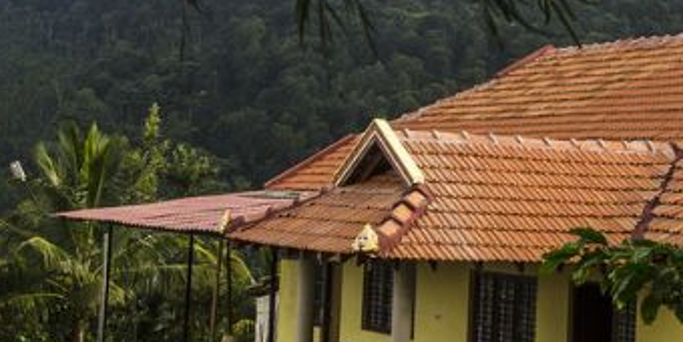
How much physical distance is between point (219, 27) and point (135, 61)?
559 cm

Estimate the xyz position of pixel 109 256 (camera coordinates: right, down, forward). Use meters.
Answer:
(-3.15, 1.16, 19.38)

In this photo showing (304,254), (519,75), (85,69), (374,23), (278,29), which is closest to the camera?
(374,23)

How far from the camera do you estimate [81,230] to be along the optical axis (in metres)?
23.0

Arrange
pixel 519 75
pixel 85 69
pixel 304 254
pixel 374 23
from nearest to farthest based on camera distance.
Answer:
pixel 374 23
pixel 304 254
pixel 519 75
pixel 85 69

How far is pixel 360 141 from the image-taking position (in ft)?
48.2

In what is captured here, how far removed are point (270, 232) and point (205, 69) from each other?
18.2 meters

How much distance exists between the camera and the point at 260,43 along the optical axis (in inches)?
1098

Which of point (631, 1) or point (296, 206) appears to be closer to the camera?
point (296, 206)

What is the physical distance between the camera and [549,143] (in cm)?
1521

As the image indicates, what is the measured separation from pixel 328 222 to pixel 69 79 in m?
24.1

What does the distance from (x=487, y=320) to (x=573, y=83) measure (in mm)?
4532

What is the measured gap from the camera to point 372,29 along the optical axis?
9.91ft

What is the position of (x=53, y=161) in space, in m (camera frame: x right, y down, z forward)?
(-4.81, -0.16, 23.80)

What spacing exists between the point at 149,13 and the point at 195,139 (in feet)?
15.0

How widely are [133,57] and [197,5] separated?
31.4 m

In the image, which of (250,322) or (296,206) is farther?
(250,322)

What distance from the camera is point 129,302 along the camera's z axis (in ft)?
76.9

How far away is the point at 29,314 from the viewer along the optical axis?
72.4 feet

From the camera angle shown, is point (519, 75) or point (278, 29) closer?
point (519, 75)

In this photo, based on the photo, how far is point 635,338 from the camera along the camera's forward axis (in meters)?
14.2

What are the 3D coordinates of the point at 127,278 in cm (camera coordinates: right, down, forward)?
(-361, 182, 2402)

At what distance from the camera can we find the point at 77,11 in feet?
124
